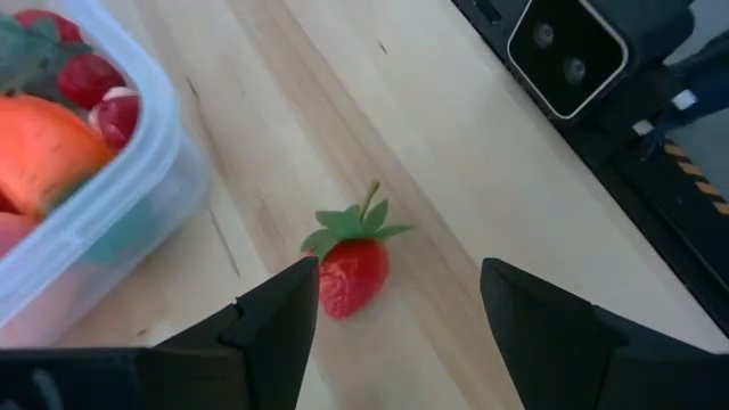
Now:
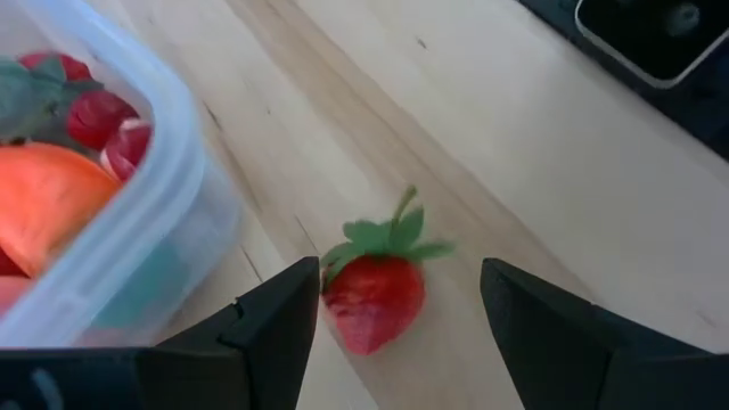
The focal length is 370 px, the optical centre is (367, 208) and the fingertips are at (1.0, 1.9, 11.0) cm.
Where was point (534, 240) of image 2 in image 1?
[446, 227]
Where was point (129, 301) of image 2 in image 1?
[110, 244]
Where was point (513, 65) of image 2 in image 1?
[456, 81]
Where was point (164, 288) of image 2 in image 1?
[138, 236]
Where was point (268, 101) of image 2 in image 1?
[244, 83]
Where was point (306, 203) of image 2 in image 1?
[269, 178]
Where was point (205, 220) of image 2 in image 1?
[177, 182]
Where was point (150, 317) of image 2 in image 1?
[126, 257]
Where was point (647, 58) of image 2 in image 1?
[553, 95]
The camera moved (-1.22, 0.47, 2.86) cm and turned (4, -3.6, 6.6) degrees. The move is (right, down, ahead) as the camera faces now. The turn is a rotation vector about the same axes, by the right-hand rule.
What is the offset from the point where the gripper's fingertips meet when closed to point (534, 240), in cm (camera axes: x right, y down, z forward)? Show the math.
Match in image 1: (446, 227)
Lens distortion: small
With the camera's turn undone = (446, 227) rotated by (-4, 3.6, -6.6) degrees = (474, 243)
Shift in x = 474 - 534 = -60 px
Pixels from centre = 474 - 367 = 107 px
Depth = (focal length * move right - pixels from centre * move ahead) / shift = (370 * (-1.22) - 107 * 2.86) / (-60) = (-451.4 - 306.02) / (-60) = -757.42 / (-60) = 12.6 cm
Right of the camera = (x - centre x) * depth / focal length = (534 - 367) * 12.6 / 370 = 5.7 cm
Down from the camera = (y - centre y) * depth / focal length = (240 - 208) * 12.6 / 370 = 1.1 cm
From the fingertips = (right, down, depth) - fingertips = (5.7, 1.1, 12.6) - (1.0, 1.9, 11.0) = (4.7, -0.8, 1.6) cm
Is that point where the fingertips would close? no
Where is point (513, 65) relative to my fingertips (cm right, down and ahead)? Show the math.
Match in image 1: (456, 81)
Lens distortion: small
With the camera's turn undone = (456, 81) rotated by (-4, 3.6, -6.6) degrees = (465, 97)
Shift in x = 465 - 513 = -48 px
Pixels from centre = 465 - 367 = 98 px
Depth = (focal length * move right - pixels from centre * move ahead) / shift = (370 * (-1.22) - 98 * 2.86) / (-48) = (-451.4 - 280.28) / (-48) = -731.68 / (-48) = 15.2 cm
Right of the camera = (x - centre x) * depth / focal length = (513 - 367) * 15.2 / 370 = 6.0 cm
Down from the camera = (y - centre y) * depth / focal length = (65 - 208) * 15.2 / 370 = -5.9 cm
From the fingertips = (right, down, depth) - fingertips = (6.0, -5.9, 15.2) - (1.0, 1.9, 11.0) = (5.0, -7.8, 4.2) cm
Is that point where the fingertips would close? no
